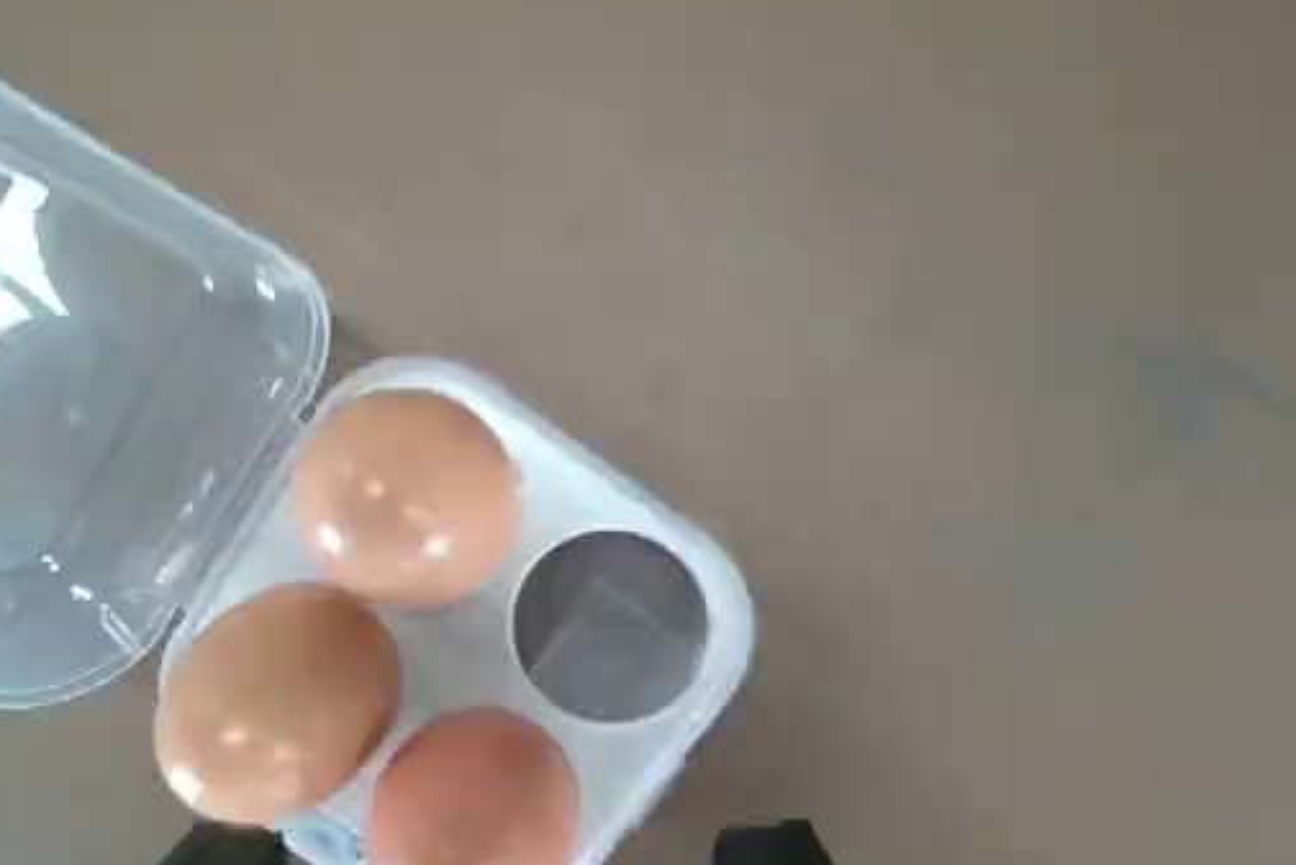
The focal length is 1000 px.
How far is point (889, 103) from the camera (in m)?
0.222
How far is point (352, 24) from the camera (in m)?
0.226
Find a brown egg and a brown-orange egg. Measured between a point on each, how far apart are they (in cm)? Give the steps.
Brown egg: at (281, 699), depth ≈ 19.1 cm
Brown-orange egg: at (404, 494), depth ≈ 17.9 cm
Difference across the image ≈ 4.7 cm
Depth difference = 19.1 − 17.9 = 1.2 cm
Total distance = √(difference across the image² + depth difference²) = √(4.7² + 1.2²) = 4.9 cm
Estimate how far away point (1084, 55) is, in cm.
21.9
